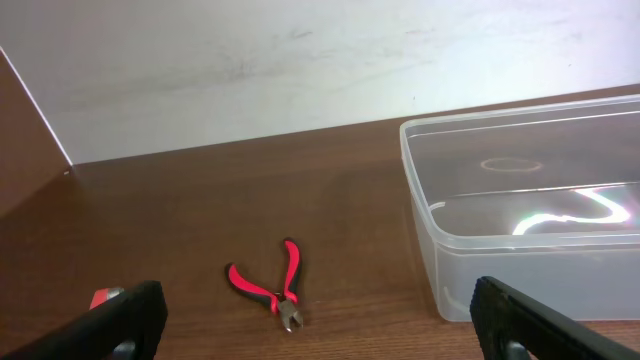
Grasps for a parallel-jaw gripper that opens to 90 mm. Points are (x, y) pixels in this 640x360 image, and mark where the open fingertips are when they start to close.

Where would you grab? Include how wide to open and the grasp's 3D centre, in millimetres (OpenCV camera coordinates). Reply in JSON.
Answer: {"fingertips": [[225, 295], [310, 268]], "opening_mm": 85, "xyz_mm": [-51, 98, 316]}

